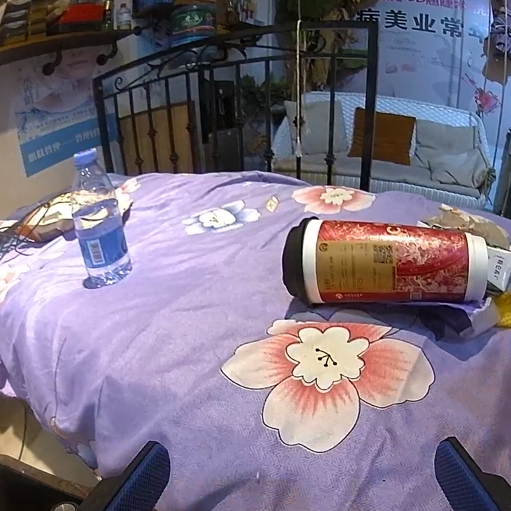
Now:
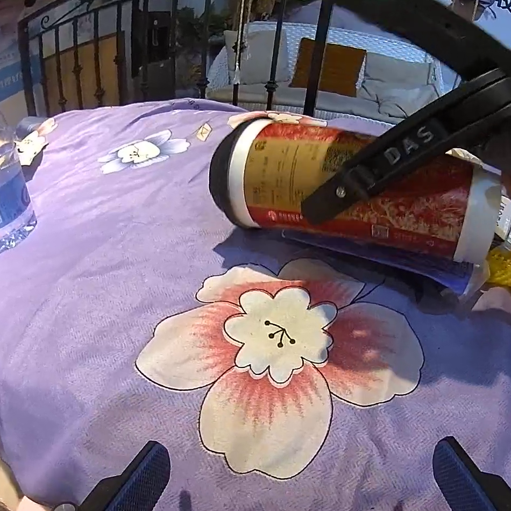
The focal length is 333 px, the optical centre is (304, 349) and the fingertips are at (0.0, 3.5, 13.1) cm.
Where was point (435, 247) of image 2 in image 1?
[450, 299]
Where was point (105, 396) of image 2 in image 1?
[194, 388]
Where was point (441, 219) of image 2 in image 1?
[454, 282]
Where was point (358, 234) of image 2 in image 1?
[399, 299]
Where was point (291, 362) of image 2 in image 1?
[333, 376]
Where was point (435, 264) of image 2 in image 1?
[453, 313]
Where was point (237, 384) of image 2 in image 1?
[292, 387]
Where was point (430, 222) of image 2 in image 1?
[447, 285]
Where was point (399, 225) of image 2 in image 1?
[428, 290]
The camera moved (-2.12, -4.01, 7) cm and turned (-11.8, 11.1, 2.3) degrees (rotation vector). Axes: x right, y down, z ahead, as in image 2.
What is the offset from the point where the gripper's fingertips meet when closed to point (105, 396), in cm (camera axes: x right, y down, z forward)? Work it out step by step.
In image 1: (194, 388)
Lens distortion: large, but it has little effect on this depth
Without the rotation = (194, 388) rotated by (11.8, -11.1, -2.3) degrees = (118, 326)
Parallax in y = 326 - 396 = -70 px
Pixels from centre = 326 - 349 = -23 px
Depth = (focal length * move down - pixels from centre * move ahead) / parallax = (333 * (-4.01) - (-23) * 7) / (-70) = (-1335.33 - (-161)) / (-70) = -1174.33 / (-70) = 16.8 cm
Right of the camera ~ -11.6 cm
Down from the camera ~ 2.7 cm
Offset = (right, down, depth) - fingertips = (-11.6, 2.7, 16.8) - (0.0, 3.5, 13.1) = (-11.6, -0.8, 3.7) cm
Is that point where the fingertips would close? no
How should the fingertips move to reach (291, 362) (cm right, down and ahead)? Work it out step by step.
In image 1: (333, 376)
Lens distortion: small
Without the rotation = (333, 376) rotated by (11.8, -11.1, -2.3) degrees = (268, 307)
Parallax in y = 307 - 362 = -55 px
Pixels from centre = 307 - 349 = -42 px
Depth = (focal length * move down - pixels from centre * move ahead) / parallax = (333 * (-4.01) - (-42) * 7) / (-55) = (-1335.33 - (-294)) / (-55) = -1041.33 / (-55) = 18.9 cm
Right of the camera = (x - centre x) * depth / focal length = (291 - 304) * 18.9 / 333 = -0.7 cm
Down from the camera = (y - centre y) * depth / focal length = (362 - 349) * 18.9 / 333 = 0.7 cm
Offset = (right, down, depth) - fingertips = (-0.7, 0.7, 18.9) - (0.0, 3.5, 13.1) = (-0.7, -2.8, 5.8) cm
Is that point where the fingertips would close? no
